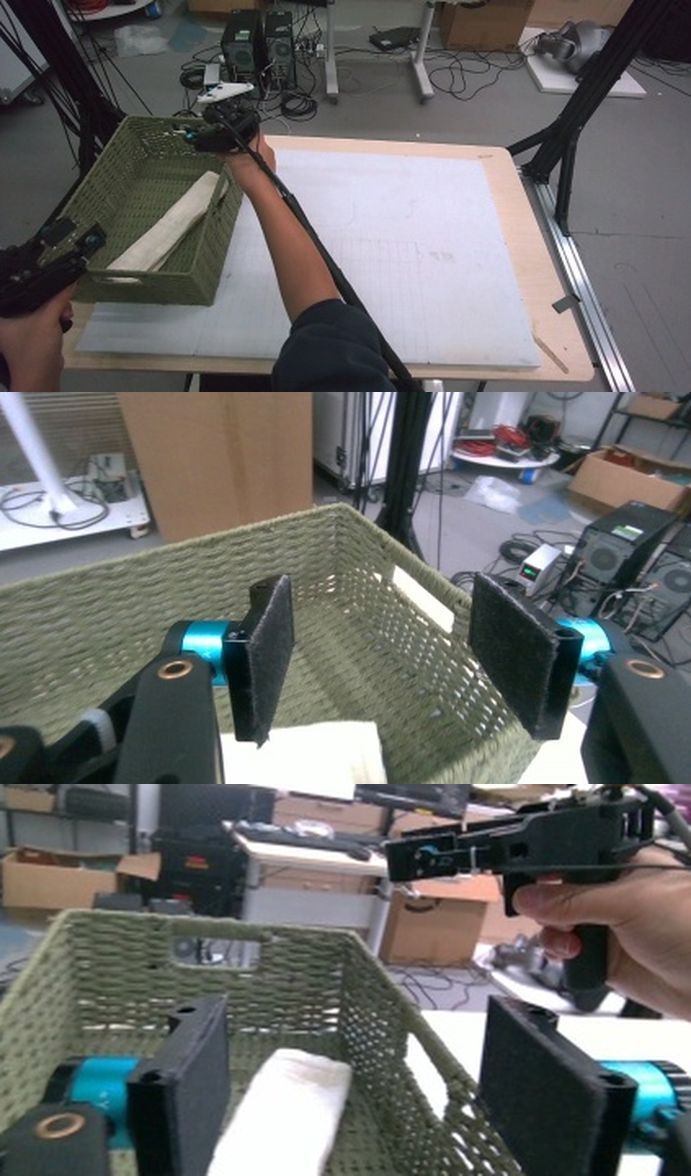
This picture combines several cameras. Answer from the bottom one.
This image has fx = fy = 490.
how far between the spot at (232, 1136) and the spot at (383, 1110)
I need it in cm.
12.3 centimetres

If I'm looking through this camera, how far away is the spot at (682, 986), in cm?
26.7 centimetres

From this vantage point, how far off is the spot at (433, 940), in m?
2.673 metres

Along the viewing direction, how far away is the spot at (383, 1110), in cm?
38.8 centimetres

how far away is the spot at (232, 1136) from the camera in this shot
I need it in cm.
33.1 centimetres

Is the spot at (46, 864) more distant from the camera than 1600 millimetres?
yes

